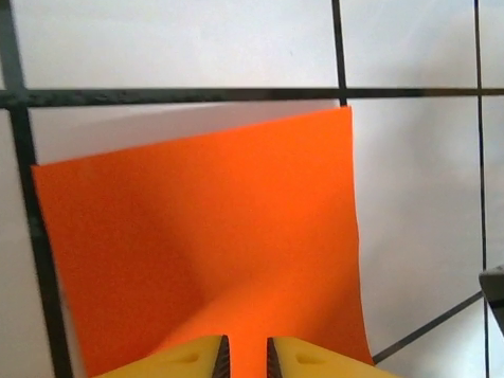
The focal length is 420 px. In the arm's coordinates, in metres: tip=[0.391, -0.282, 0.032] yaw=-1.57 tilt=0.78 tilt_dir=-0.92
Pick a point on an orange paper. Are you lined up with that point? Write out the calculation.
Orange paper: pixel (184, 239)
Where the gripper would land, going straight down: (196, 329)
Offset right in the picture: about -0.004 m
Offset up in the picture: about 0.024 m
Picture right, in the arm's axes = (cos(yaw), sin(yaw)) = (cos(-1.57), sin(-1.57)) = (0.001, -1.000)
Picture up, in the arm's axes = (-sin(yaw), cos(yaw)) = (1.000, 0.001)
Move = offset right * picture right + offset up * picture up = -0.004 * (0.001, -1.000) + 0.024 * (1.000, 0.001) = (0.024, 0.004) m
Goal = tip + move = (0.391, -0.282) + (0.024, 0.004) = (0.415, -0.278) m
Length of the move = sqrt(0.024^2 + 0.004^2) = 0.024 m
Lined up (within 0.02 m)? 0.024 >= 0.02, so no
